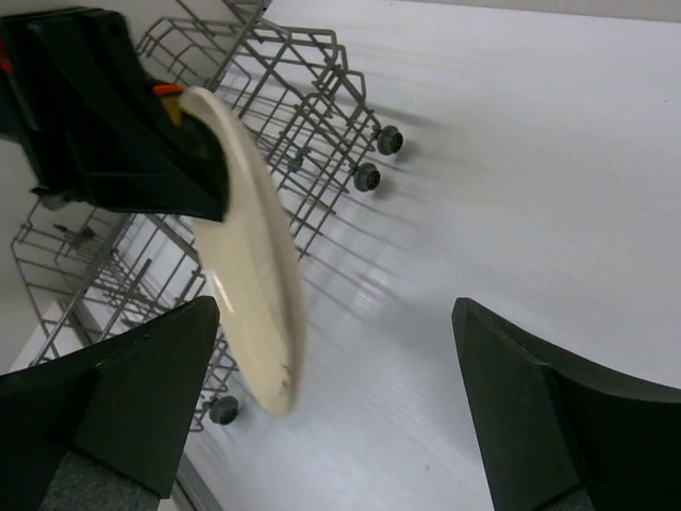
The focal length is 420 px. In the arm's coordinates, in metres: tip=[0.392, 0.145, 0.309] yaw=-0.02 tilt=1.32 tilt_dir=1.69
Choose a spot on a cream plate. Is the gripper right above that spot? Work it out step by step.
Cream plate: pixel (247, 250)
Spot straight below the gripper: (495, 387)
Gap right in the image ≈ -0.076 m
Gap up in the image ≈ 0.050 m
Image right, in the arm's axes = (cos(yaw), sin(yaw)) = (cos(-0.02), sin(-0.02)) = (1.000, -0.020)
Image up, in the arm's axes = (-sin(yaw), cos(yaw)) = (0.020, 1.000)
Move = gap right · image right + gap up · image up = -0.076 · (1.000, -0.020) + 0.050 · (0.020, 1.000) = (-0.075, 0.052) m
Goal = tip + move = (0.392, 0.145) + (-0.075, 0.052) = (0.317, 0.197) m
Length of the move = √((-0.075)² + 0.052²) = 0.091 m
Lined up (within 0.02 m)? 0.091 ≥ 0.02, so no
